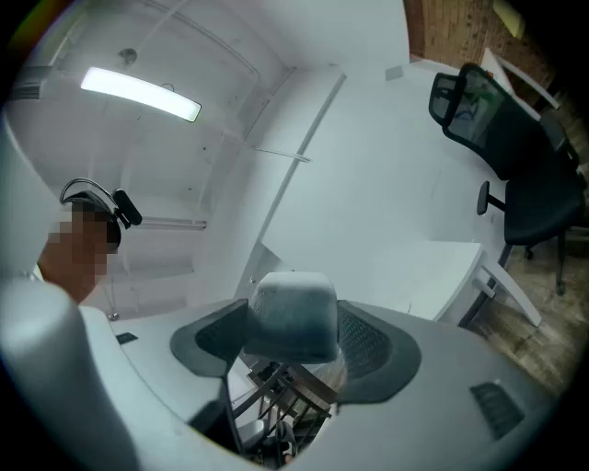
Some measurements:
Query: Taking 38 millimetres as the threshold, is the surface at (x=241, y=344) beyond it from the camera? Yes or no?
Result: Yes
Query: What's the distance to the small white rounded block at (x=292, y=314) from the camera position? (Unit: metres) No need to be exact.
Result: About 0.10 metres
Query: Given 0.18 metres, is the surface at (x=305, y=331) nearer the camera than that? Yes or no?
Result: Yes
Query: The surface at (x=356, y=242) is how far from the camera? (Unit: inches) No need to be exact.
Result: About 17 inches
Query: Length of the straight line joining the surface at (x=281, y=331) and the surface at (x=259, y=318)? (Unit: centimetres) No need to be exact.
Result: About 2 centimetres
